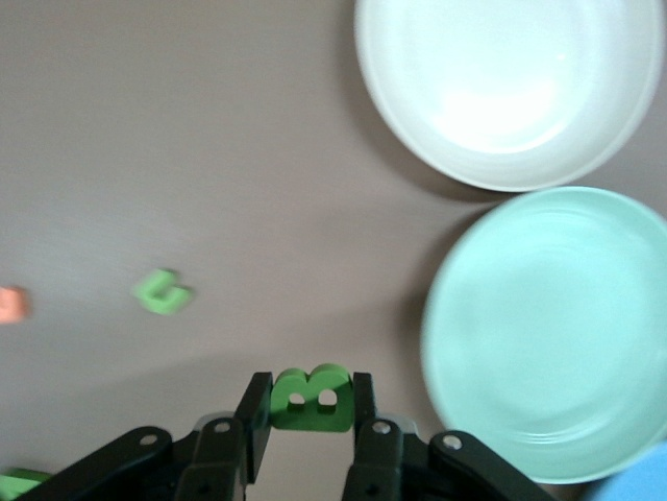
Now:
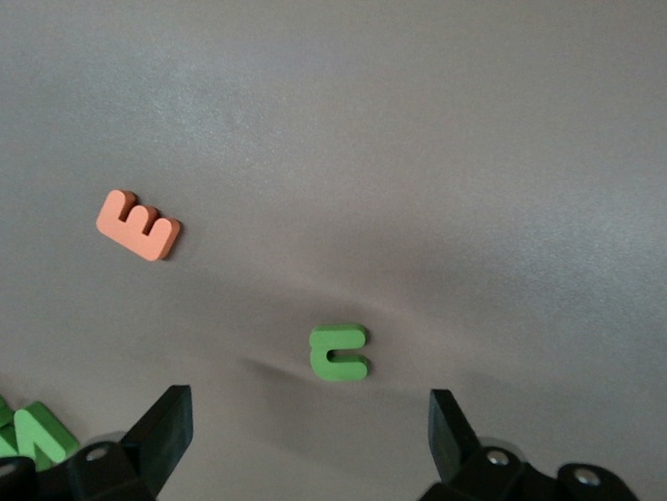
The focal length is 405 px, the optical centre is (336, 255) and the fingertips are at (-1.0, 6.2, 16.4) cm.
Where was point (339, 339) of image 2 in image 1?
[156, 283]
